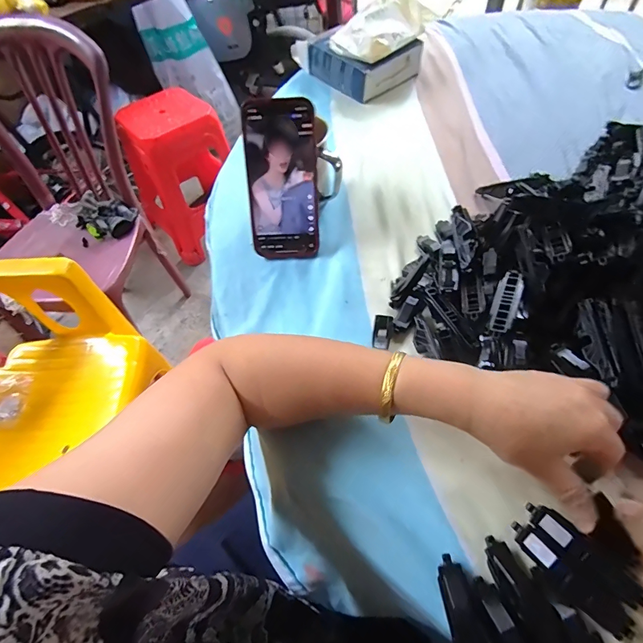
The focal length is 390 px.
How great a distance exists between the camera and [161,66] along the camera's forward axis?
1.862m

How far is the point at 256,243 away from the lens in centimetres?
45.1

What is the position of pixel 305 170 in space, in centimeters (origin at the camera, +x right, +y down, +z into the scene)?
(-1.8, -16.3, 41.9)

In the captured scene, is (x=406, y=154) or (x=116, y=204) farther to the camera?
(x=116, y=204)

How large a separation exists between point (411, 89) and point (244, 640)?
778 mm

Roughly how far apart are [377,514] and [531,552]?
10.7 centimetres

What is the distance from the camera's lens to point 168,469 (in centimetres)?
25.0

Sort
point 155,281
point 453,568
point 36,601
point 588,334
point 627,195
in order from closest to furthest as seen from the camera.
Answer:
point 36,601, point 453,568, point 588,334, point 627,195, point 155,281

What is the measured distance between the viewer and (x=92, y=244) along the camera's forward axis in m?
1.112

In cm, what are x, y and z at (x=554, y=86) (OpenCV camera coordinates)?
(39.1, -39.5, 65.0)

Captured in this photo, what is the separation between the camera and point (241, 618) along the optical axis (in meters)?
0.321

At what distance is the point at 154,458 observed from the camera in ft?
0.810

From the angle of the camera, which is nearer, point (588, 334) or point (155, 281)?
point (588, 334)

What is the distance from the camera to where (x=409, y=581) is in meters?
0.276

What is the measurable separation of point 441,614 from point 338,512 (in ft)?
0.304

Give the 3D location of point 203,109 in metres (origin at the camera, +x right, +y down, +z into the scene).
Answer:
(-0.426, -0.769, 1.403)

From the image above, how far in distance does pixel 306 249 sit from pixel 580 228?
27.4cm

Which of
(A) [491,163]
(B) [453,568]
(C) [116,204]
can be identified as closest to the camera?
(B) [453,568]

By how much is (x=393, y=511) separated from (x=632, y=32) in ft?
3.383

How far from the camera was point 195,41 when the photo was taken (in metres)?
1.817

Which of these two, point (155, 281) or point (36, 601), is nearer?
point (36, 601)

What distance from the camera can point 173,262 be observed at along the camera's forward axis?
1.646m

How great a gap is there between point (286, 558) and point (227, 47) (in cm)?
236.9
